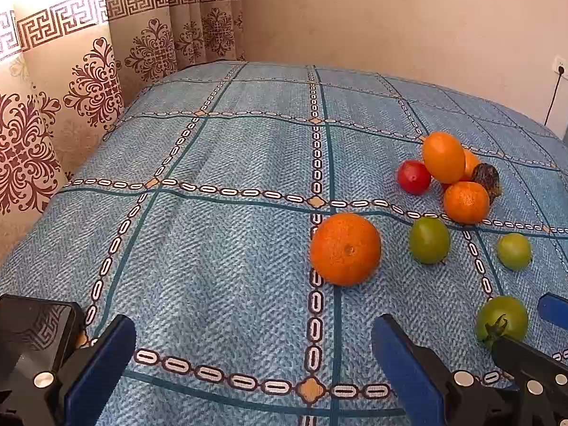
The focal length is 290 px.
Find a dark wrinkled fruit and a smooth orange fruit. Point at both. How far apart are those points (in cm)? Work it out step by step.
Dark wrinkled fruit: at (485, 174), depth ≈ 18.6 cm
Smooth orange fruit: at (344, 251), depth ≈ 14.1 cm
Gap across the image ≈ 16.4 cm
Depth gap = 18.6 - 14.1 = 4.5 cm
Straight-line distance = sqrt(gap across the image^2 + depth gap^2) = sqrt(16.4^2 + 4.5^2) = 17.0 cm
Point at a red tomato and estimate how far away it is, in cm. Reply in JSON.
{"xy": [413, 176], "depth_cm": 20.8}
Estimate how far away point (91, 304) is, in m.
0.154
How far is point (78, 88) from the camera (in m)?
0.310
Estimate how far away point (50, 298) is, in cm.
15.6
